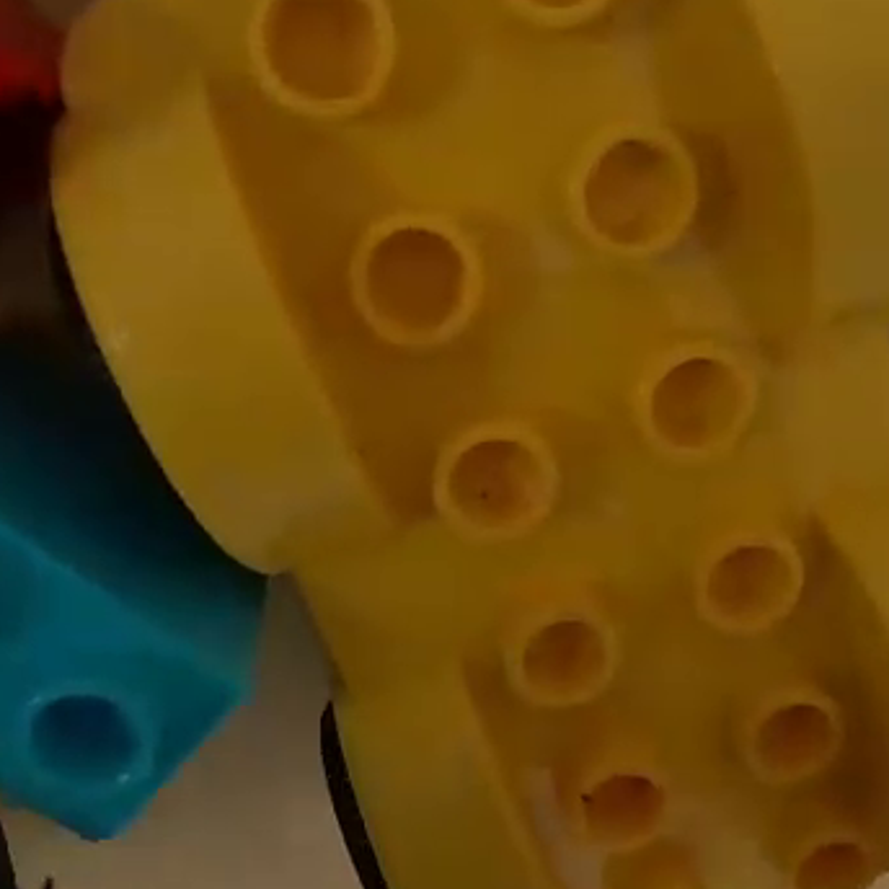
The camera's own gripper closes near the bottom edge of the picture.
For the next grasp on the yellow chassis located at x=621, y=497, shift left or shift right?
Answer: right
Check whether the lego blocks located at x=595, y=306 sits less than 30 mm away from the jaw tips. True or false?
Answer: false
